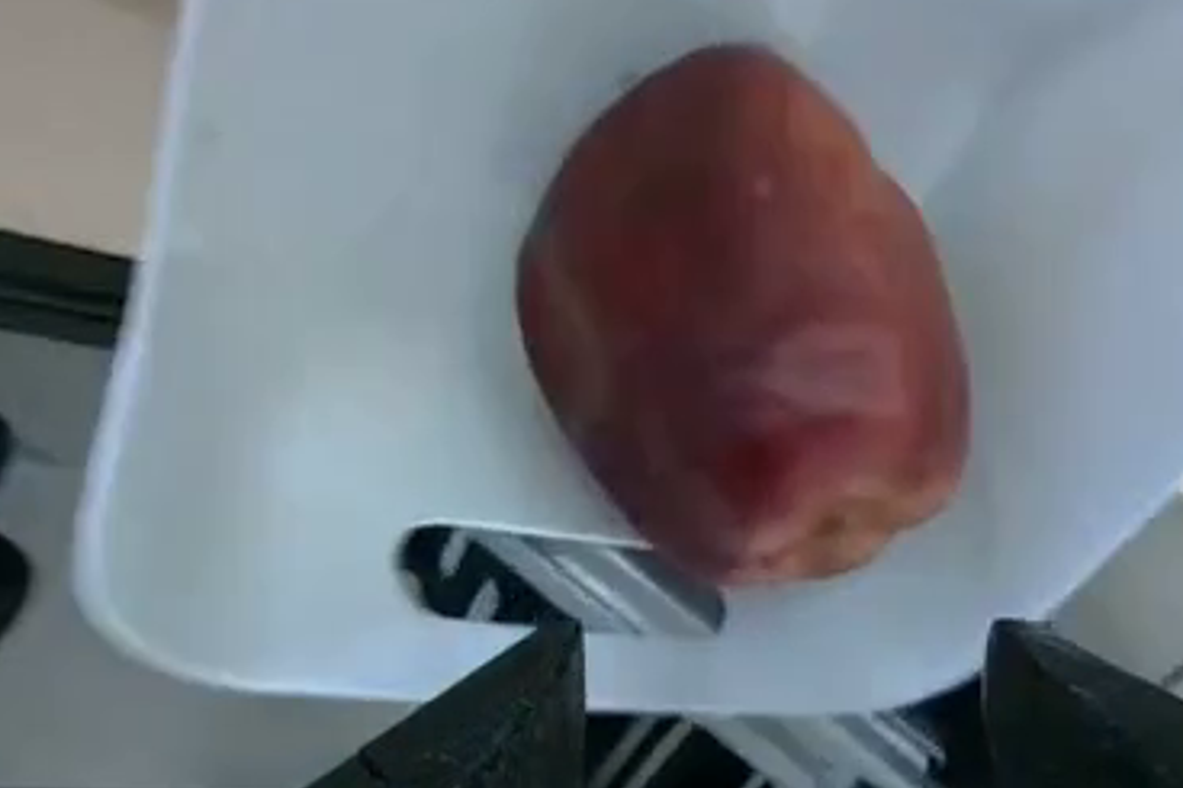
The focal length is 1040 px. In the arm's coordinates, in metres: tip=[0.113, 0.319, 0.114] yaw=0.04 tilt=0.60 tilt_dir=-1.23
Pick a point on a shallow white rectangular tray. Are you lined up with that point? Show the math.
Shallow white rectangular tray: pixel (1043, 98)
Spot straight below the gripper: (680, 198)
Gap right in the image: about 0.064 m
Gap up in the image: about 0.000 m
Image right, in the arm's axes = (cos(yaw), sin(yaw)) = (cos(0.04), sin(0.04)) = (0.999, 0.040)
Image up, in the arm's axes = (-sin(yaw), cos(yaw)) = (-0.040, 0.999)
Move = gap right * image right + gap up * image up = 0.064 * (0.999, 0.040) + 0.000 * (-0.040, 0.999) = (0.064, 0.003) m
Target = tip + move = (0.113, 0.319) + (0.064, 0.003) = (0.177, 0.322) m
Length of the move = sqrt(0.064^2 + 0.003^2) = 0.064 m
Lined up (within 0.02 m)? 0.064 >= 0.02, so no
